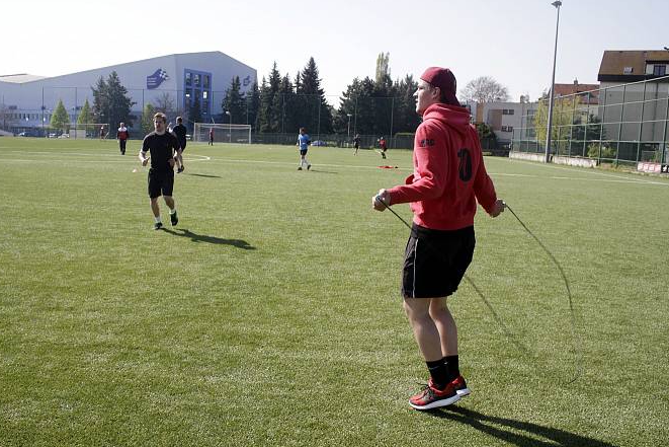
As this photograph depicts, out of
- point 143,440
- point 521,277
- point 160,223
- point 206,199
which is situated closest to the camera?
point 143,440

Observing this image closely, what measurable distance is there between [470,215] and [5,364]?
11.6ft

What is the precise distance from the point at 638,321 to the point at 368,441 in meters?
3.94

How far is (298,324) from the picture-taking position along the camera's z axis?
219 inches

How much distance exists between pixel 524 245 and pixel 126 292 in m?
6.57

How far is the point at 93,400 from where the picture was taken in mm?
3819

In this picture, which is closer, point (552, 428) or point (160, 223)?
point (552, 428)

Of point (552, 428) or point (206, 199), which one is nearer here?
point (552, 428)

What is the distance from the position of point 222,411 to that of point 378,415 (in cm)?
100

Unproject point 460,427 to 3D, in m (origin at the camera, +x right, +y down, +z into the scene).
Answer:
(0.79, 1.28, 3.77)

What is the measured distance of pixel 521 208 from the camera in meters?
15.4

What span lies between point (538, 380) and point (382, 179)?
19.8m

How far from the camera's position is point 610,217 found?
14311 millimetres

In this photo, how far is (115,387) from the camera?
13.2 ft

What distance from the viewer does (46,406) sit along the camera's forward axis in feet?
12.1

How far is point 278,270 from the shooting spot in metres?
7.70

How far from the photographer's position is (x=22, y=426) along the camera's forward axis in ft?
11.3

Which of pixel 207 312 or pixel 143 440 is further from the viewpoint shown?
pixel 207 312

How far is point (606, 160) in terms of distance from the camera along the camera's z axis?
39936 mm

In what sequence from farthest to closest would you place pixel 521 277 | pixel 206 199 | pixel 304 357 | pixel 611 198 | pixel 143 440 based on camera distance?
1. pixel 611 198
2. pixel 206 199
3. pixel 521 277
4. pixel 304 357
5. pixel 143 440

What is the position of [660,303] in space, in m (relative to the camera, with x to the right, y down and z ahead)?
(3.68, 0.91, 6.89)

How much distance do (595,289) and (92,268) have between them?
20.5 feet

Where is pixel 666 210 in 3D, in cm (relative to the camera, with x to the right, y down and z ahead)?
(883, -35, 1626)
